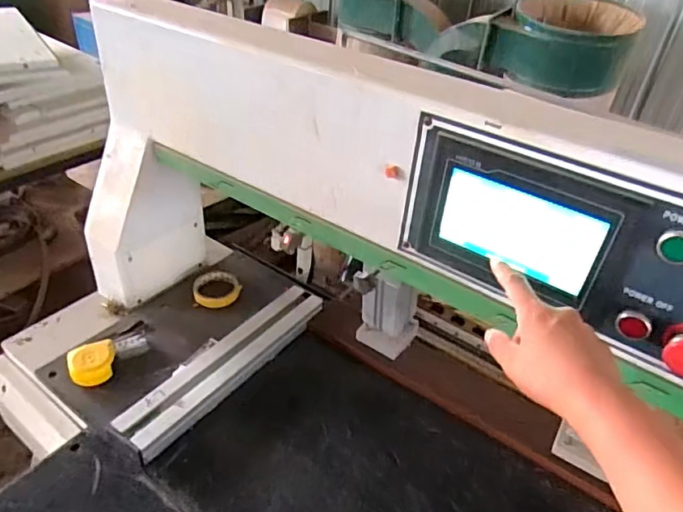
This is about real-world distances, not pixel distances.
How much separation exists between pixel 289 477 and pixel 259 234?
65.7 cm

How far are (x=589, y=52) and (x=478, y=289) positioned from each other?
63.39 inches

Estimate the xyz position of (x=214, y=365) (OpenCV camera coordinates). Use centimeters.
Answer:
(-20.3, 17.5, 82.5)

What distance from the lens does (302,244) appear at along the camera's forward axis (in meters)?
1.020

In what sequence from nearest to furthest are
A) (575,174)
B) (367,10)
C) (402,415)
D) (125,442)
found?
(575,174) → (125,442) → (402,415) → (367,10)

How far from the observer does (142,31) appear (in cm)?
74.0

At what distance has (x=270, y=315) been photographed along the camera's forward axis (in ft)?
3.052

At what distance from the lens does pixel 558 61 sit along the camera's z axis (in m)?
1.868

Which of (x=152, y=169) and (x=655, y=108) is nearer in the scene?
(x=152, y=169)

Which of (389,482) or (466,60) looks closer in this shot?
(389,482)

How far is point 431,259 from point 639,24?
1.896 m

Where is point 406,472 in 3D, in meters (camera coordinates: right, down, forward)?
(0.091, 0.303, 0.722)

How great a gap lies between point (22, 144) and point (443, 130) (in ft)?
4.739

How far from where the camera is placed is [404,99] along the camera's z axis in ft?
1.737

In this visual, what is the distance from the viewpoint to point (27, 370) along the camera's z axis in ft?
2.720

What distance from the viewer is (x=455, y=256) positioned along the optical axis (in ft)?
1.886

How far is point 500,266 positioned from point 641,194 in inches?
5.11

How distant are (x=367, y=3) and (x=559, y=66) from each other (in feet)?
3.494

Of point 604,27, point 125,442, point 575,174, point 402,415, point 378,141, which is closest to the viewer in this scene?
point 575,174

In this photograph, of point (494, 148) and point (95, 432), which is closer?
point (494, 148)

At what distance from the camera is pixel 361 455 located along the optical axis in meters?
0.742

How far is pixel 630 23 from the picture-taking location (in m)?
1.970

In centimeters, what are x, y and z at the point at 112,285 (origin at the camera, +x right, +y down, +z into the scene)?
(-41.6, 5.4, 93.6)
